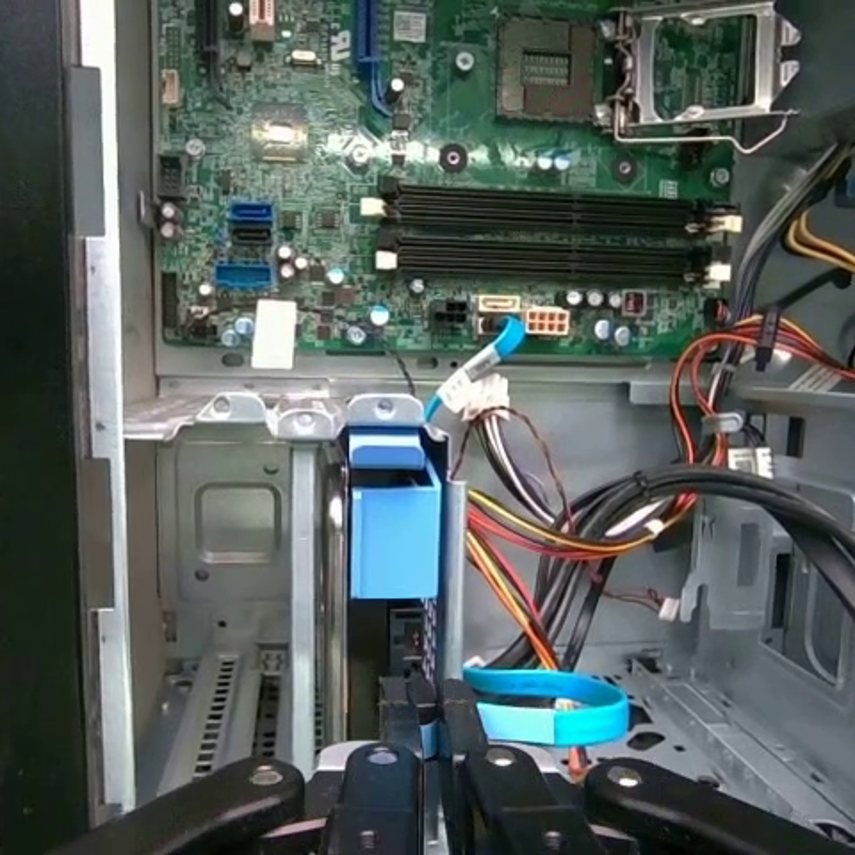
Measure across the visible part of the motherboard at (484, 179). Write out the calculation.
Real size: about 24.5 cm
Edges: (155, 179), (731, 179)
Apparent size = 731 - 155 = 576 px
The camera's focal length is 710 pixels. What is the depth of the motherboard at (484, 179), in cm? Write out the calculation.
Distance from the camera = focal length * real size / apparent size = 710 * 24.5 / 576 = 30.2 cm
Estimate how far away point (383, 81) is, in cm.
29.0
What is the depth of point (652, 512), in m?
0.29
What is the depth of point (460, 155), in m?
0.29
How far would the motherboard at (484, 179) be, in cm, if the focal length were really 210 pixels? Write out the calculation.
Distance from the camera = focal length * real size / apparent size = 210 * 24.5 / 576 = 8.9 cm
